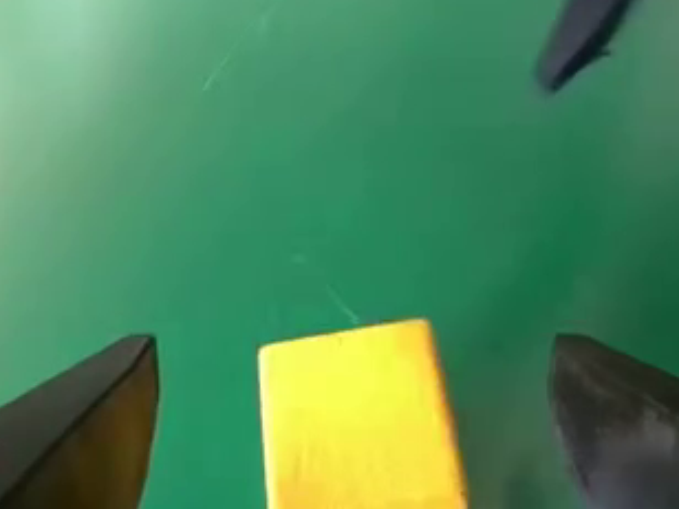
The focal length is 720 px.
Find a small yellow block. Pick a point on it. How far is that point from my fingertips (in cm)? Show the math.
Where the fingertips would meet: at (362, 371), depth ≈ 11.0 cm
Small yellow block: at (358, 439), depth ≈ 10.7 cm
Forward = object depth - fingertip depth = 10.7 - 11.0 = -0.3 cm
Right of the fingertips ≈ -0.1 cm
Down from the fingertips ≈ 1.0 cm
Straight-line distance = sqrt(forward^2 + right^2 + down^2) = sqrt((-0.3)^2 + (-0.1)^2 + 1.0^2) = 1.0 cm
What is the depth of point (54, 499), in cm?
7.0
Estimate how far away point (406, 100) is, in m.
0.192
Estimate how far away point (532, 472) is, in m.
0.133
